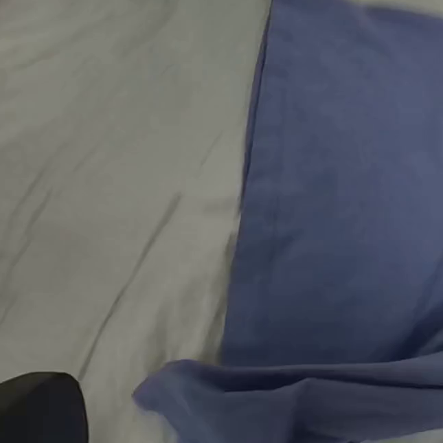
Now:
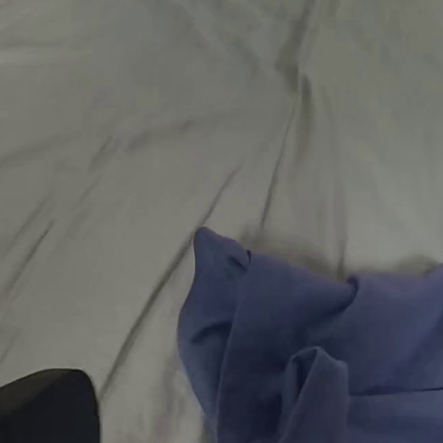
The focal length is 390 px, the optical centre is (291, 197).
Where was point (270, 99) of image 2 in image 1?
[253, 70]
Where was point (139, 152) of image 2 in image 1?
[129, 126]
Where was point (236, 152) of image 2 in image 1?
[221, 118]
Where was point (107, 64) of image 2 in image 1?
[98, 56]
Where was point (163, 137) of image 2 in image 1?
[152, 111]
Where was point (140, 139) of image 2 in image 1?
[130, 115]
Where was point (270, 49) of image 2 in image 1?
[251, 28]
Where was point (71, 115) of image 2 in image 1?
[66, 101]
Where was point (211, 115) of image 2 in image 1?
[197, 88]
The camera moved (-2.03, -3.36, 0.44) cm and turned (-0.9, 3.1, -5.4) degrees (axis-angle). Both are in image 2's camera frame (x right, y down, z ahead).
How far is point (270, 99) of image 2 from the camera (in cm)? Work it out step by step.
Match in image 1: (253, 70)
Lens distortion: too large to triangulate
Estimated depth ≈ 28.8 cm
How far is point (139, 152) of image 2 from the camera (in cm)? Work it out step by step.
Match in image 1: (129, 126)
Lens distortion: too large to triangulate
Estimated depth ≈ 23.4 cm
